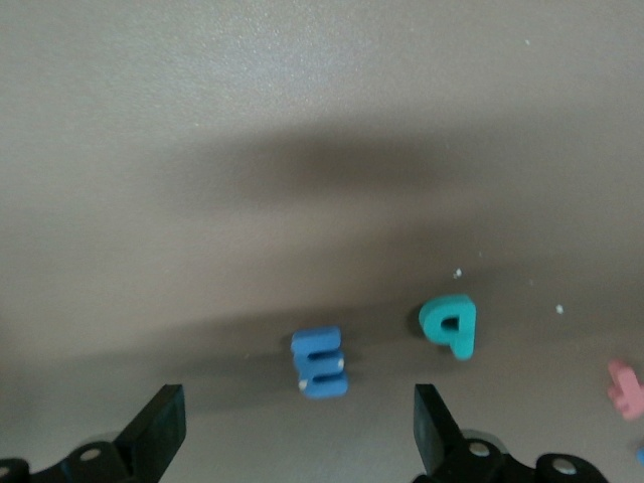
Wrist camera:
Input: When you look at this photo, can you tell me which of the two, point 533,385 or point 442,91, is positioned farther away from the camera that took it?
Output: point 533,385
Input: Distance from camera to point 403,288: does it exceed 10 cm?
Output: yes
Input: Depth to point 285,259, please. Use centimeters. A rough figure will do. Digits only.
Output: 18
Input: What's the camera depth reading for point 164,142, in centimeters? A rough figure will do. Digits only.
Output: 17
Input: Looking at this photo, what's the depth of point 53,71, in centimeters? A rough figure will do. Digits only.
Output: 16
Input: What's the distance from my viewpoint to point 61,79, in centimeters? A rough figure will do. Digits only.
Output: 16
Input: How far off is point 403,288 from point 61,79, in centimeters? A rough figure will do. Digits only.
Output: 17
